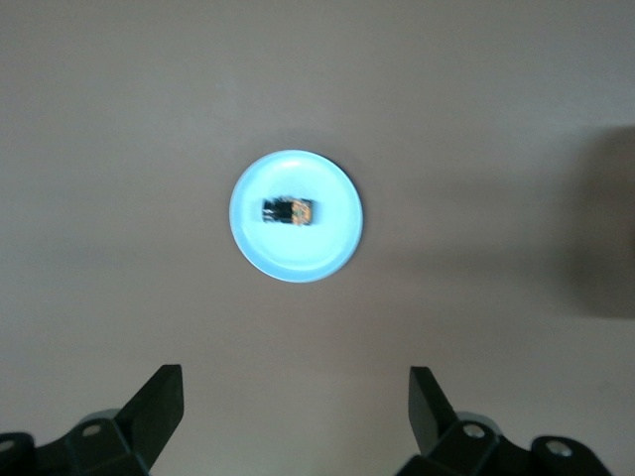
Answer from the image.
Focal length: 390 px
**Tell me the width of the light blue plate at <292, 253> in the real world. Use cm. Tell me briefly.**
The real-world width of the light blue plate at <292, 253> is close to 18.7 centimeters.

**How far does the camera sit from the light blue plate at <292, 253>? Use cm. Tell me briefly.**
In this image, the depth of the light blue plate at <292, 253> is roughly 56.2 centimeters.

